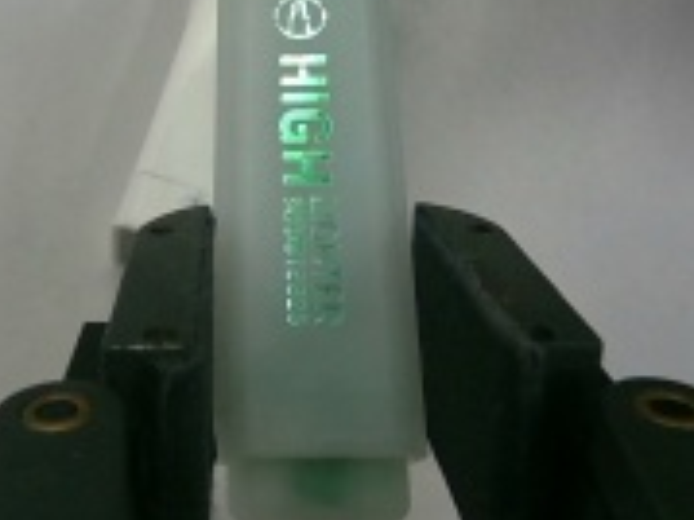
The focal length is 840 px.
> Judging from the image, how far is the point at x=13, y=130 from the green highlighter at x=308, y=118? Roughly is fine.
11 cm.
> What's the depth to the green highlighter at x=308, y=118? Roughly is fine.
9 cm.
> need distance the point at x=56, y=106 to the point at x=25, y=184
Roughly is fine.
2 cm.
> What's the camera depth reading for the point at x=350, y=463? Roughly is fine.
8 cm.
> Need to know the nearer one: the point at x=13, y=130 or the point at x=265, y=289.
The point at x=265, y=289.
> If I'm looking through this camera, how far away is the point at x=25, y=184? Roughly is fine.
17 cm.
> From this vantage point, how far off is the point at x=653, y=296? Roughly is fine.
20 cm.
